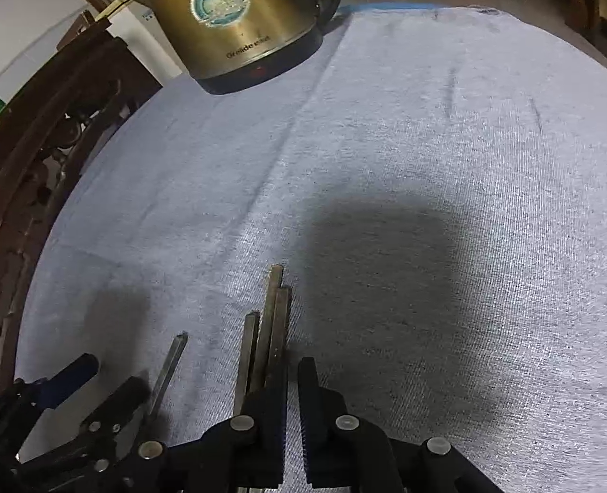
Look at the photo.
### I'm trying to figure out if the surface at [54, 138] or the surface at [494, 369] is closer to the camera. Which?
The surface at [494, 369] is closer to the camera.

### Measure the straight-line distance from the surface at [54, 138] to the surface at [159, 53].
Roughly 1126 mm in a straight line.

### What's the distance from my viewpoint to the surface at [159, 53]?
Depth: 1120 mm.

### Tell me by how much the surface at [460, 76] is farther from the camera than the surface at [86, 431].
93 mm, approximately.

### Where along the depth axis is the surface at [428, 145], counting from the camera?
Depth: 161 mm.

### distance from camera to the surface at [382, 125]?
180 mm.

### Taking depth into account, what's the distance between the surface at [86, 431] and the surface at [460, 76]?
Looks like 333 mm.

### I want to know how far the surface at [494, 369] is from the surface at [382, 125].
Roughly 157 mm.

